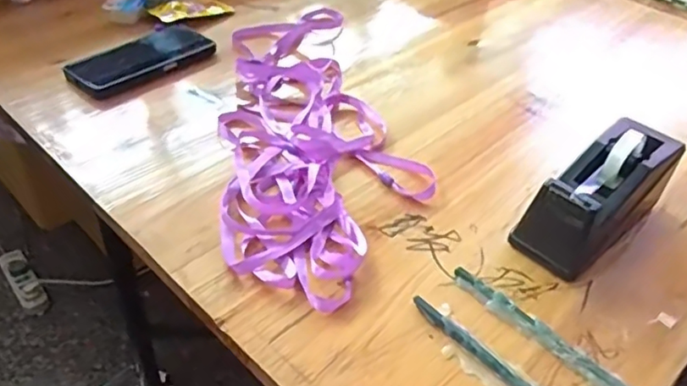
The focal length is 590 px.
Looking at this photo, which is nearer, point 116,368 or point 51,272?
point 116,368

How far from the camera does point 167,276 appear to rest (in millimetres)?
430

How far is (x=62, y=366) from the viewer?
3.965 ft

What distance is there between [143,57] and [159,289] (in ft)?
2.476

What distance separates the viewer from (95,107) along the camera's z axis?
61.0 centimetres

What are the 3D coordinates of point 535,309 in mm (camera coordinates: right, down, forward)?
(142, 86, 439)

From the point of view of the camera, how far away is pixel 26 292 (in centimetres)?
131.8

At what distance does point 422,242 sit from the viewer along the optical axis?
1.581ft

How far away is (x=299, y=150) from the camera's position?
547 millimetres

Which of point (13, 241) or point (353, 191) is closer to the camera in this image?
point (353, 191)

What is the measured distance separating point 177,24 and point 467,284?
1.674ft

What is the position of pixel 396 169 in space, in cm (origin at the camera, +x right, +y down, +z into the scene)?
(4.9, -2.1, 54.8)

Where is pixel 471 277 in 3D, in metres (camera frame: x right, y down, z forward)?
(0.096, 0.064, 0.446)

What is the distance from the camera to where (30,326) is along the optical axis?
127.2cm

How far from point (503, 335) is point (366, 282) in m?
0.104

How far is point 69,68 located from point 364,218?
0.395 meters

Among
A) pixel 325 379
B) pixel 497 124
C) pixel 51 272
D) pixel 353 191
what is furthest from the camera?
pixel 51 272

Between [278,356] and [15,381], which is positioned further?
[15,381]

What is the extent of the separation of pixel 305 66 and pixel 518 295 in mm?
343

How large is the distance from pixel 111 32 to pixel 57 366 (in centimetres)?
80.2

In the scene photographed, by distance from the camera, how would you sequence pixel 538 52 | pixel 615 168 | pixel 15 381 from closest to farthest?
pixel 615 168 → pixel 538 52 → pixel 15 381

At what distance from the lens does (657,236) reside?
20.39 inches

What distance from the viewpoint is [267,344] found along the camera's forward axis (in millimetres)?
392
